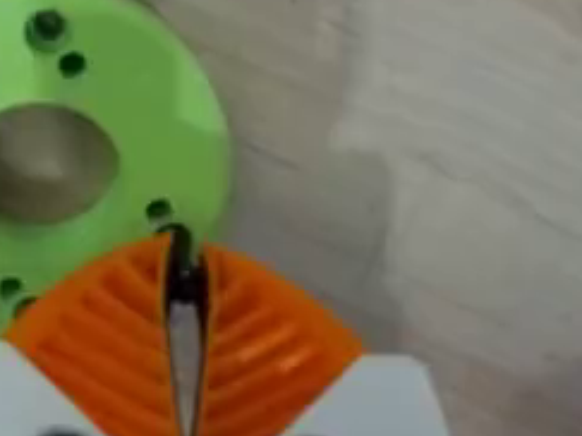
How far into the scene is the point at [348, 231], counting from the camera? roughly 24.4cm
Estimate how far from the lens the point at [417, 144] is. roughly 23.9cm
Depth of the point at [403, 123] from the viewer? roughly 23.5cm
How far apart are the point at [348, 231] and the point at [470, 259] in real space, point to point? roughly 3.7cm
